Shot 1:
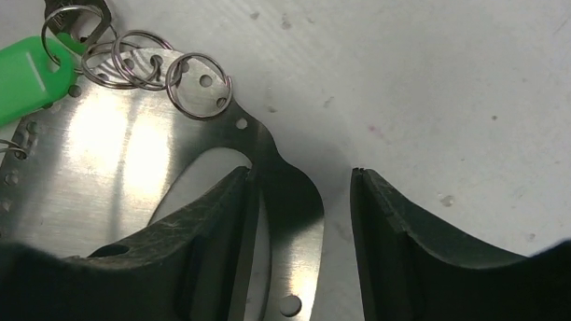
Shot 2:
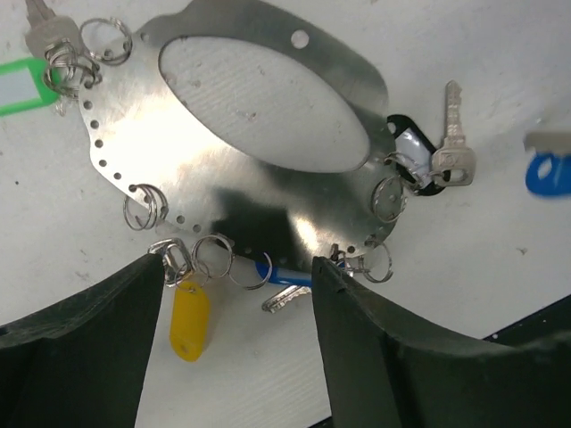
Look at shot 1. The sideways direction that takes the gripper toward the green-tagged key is left.
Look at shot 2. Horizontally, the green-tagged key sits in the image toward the left.
